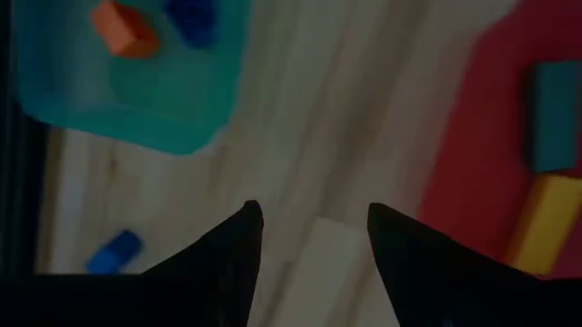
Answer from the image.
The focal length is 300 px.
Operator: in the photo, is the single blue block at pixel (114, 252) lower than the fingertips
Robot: Yes.
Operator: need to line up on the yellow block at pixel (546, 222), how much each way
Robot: 167 millimetres to the right, 52 millimetres down.
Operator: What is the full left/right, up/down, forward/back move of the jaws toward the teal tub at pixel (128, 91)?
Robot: 146 millimetres to the left, 31 millimetres up, 149 millimetres forward.
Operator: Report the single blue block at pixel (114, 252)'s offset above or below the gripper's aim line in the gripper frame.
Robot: 98 millimetres down.
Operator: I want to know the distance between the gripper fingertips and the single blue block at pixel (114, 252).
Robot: Approx. 220 millimetres.
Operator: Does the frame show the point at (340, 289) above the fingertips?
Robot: No.
